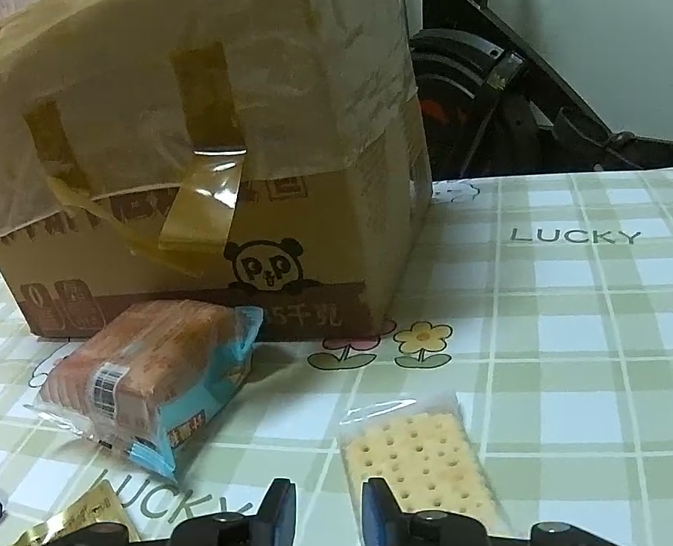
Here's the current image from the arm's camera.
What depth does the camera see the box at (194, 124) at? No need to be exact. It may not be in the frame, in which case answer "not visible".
Approx. 0.26 m
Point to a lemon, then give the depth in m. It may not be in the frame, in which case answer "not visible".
not visible
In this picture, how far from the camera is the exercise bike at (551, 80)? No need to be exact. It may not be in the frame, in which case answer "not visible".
Approx. 0.88 m
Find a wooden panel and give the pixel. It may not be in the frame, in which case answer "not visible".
not visible
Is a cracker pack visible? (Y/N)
Y
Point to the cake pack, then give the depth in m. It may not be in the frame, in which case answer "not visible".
(156, 377), 0.24 m
